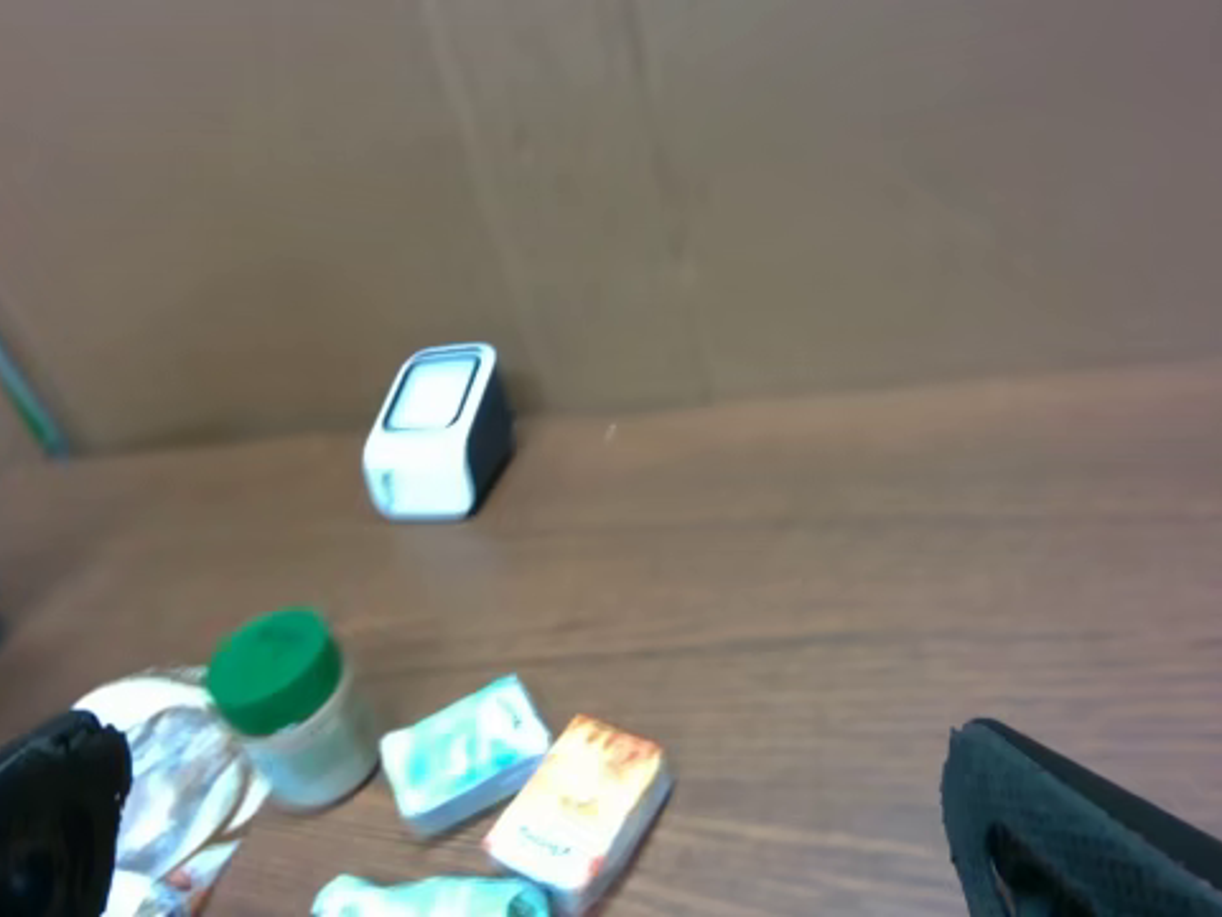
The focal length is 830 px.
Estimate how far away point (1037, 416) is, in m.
0.538
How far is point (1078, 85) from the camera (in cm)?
48.1
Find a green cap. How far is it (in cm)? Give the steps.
Pixel: (278, 661)
Edge pixels: (214, 699), (335, 645)
Span in the image = √((335 − 214)² + (699 − 645)²) = 133 px
Actual span ≈ 6.1 cm
Distance = focal length × actual span / span in the image = 830 × 6.1 / 133 = 38.1 cm
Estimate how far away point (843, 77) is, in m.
0.518
